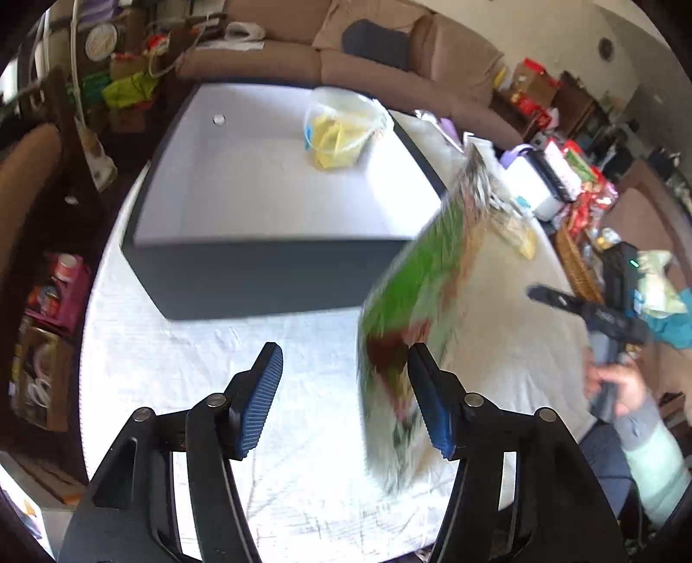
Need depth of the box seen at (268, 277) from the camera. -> Maybe 18.9 centimetres.
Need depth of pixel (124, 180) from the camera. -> Maybe 78.5 centimetres.
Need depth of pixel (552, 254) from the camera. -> Maybe 49.5 centimetres.
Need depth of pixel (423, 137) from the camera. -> Maybe 35.4 centimetres.
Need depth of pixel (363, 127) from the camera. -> Maybe 31.5 centimetres.
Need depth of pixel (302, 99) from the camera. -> Maybe 33.9 centimetres.
